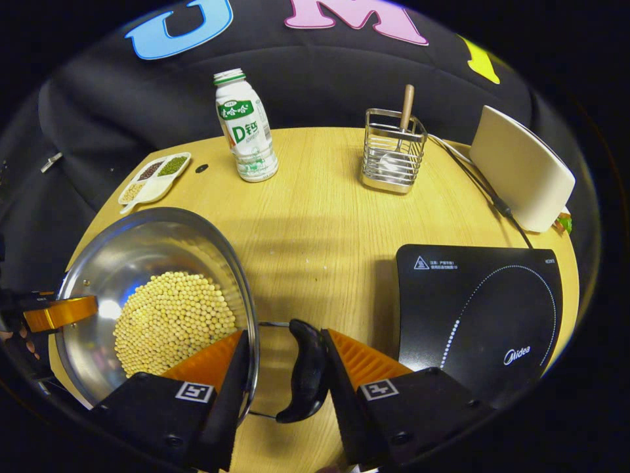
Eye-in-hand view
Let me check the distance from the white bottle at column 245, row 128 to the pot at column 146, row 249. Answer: Approx. 217 millimetres.
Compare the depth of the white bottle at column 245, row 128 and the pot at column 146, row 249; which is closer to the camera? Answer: The pot.
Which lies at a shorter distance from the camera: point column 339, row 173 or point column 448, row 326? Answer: Point column 448, row 326.
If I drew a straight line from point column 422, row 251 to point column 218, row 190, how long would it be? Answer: Approx. 312 millimetres.
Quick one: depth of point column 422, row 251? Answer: Approx. 184 millimetres.
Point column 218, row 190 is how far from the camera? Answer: Approx. 317 millimetres.
